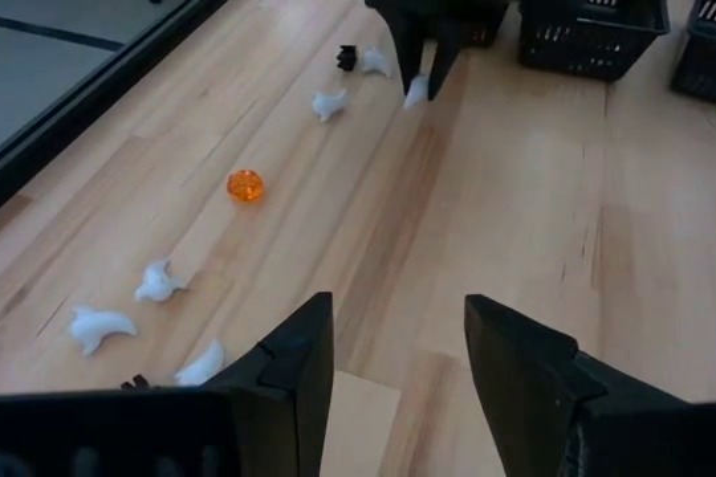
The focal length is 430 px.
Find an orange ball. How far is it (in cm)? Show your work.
Position in the image: (244, 180)
Edges: (227, 186), (263, 186)
Apparent size = 263 - 227 = 36 px
Actual size: about 2.4 cm
Distance from the camera = focal length * actual size / apparent size = 430 * 2.4 / 36 = 28.7 cm
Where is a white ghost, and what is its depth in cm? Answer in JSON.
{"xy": [97, 323], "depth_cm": 23.0}
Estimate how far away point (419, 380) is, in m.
0.220
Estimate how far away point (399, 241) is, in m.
0.270
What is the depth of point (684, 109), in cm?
34.6
